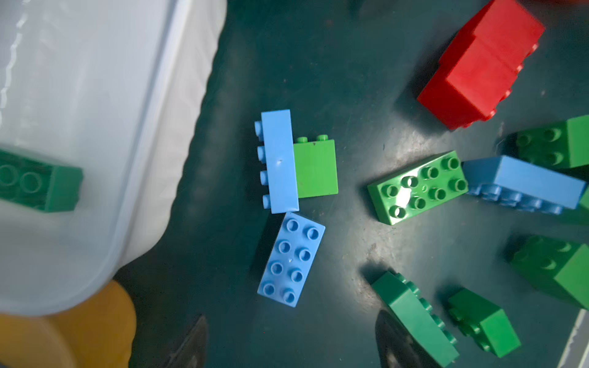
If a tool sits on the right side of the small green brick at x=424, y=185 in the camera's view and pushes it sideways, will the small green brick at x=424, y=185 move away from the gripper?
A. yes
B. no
B
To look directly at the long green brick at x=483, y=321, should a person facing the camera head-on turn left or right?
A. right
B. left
B
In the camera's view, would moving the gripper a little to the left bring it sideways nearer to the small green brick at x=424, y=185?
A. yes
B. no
B
